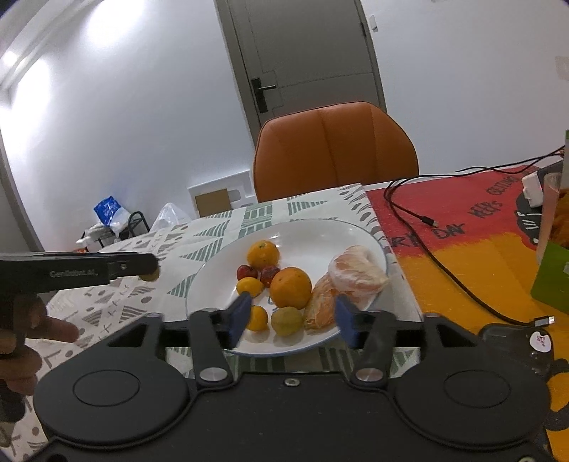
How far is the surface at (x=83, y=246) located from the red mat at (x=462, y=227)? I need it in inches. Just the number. 94.1
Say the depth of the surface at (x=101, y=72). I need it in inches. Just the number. 50.8
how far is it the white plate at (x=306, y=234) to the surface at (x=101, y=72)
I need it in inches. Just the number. 82.6
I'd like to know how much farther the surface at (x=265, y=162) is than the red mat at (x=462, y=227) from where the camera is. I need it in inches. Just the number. 15.1
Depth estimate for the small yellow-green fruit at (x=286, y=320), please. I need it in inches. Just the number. 8.5
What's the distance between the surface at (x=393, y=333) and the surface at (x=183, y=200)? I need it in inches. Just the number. 75.7
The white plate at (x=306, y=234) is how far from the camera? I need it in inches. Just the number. 13.0
